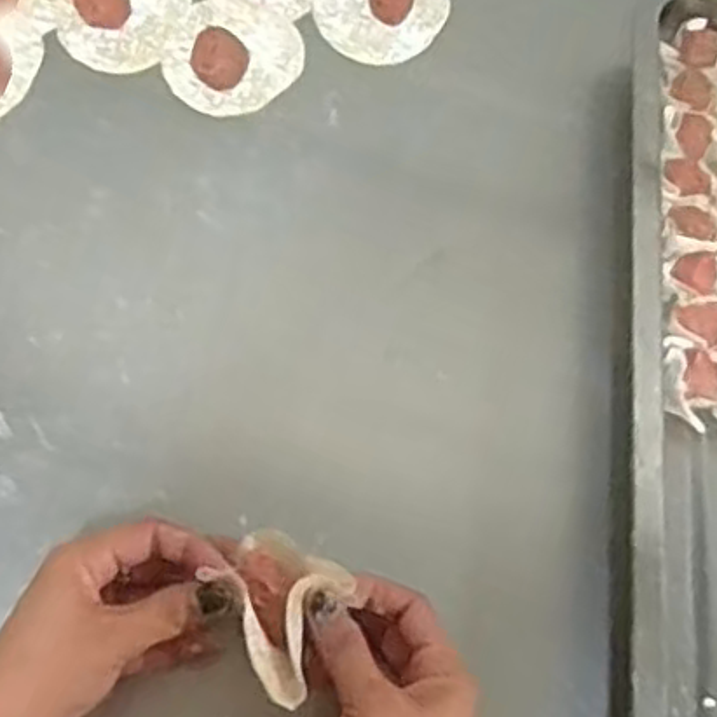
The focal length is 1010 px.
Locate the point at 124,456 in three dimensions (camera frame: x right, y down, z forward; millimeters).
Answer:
(-120, 50, 520)

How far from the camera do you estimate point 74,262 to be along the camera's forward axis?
21.99 inches

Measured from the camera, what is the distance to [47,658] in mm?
414

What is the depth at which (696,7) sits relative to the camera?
23.70 inches

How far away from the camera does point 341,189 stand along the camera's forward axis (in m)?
0.576

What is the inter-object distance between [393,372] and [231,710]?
18.5cm

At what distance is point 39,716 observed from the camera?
40.7 centimetres

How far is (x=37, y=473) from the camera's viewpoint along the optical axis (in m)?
0.511

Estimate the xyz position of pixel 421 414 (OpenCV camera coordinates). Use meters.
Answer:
(0.032, 0.029, 0.550)

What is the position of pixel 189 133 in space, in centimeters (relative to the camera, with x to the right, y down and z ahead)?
(-10.0, -13.2, 58.2)

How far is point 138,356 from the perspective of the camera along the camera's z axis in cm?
54.3

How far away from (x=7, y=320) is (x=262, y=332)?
5.53 inches

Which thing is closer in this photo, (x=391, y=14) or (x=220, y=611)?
(x=220, y=611)

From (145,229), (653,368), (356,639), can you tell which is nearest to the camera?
(356,639)

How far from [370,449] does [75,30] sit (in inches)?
12.15

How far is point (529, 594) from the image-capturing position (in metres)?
0.526

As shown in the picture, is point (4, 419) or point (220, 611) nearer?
point (220, 611)

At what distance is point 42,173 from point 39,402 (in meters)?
0.138

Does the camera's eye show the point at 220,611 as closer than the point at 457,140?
Yes

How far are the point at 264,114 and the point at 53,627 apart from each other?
0.314 meters

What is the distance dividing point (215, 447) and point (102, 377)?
0.240 ft

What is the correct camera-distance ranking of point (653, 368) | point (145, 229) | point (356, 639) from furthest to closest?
point (145, 229), point (653, 368), point (356, 639)

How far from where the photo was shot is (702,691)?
0.515m
